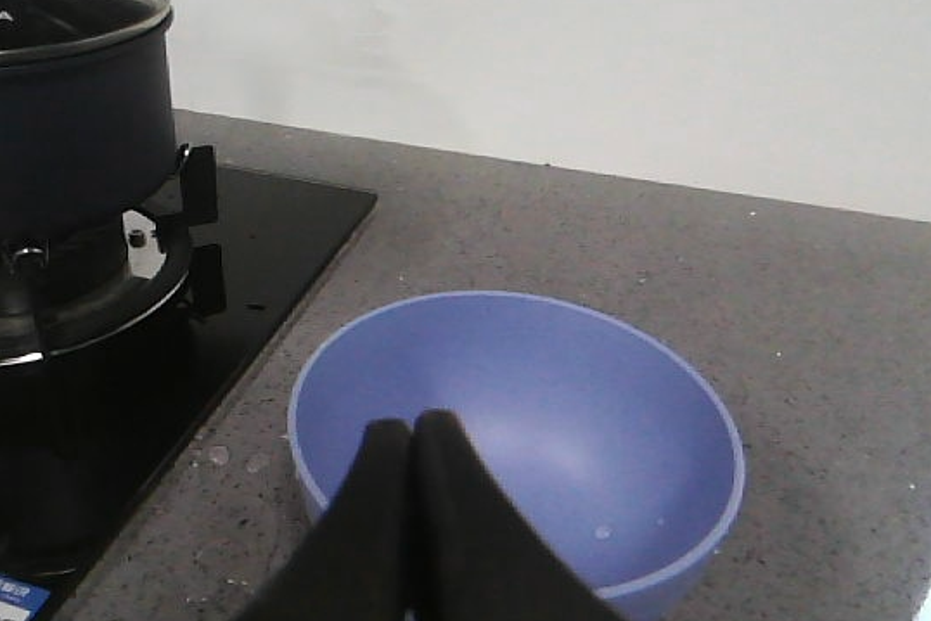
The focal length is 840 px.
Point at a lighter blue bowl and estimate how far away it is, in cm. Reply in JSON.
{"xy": [601, 431], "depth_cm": 33.7}
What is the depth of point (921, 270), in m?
0.527
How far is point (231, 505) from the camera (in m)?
0.339
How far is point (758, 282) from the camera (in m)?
0.508
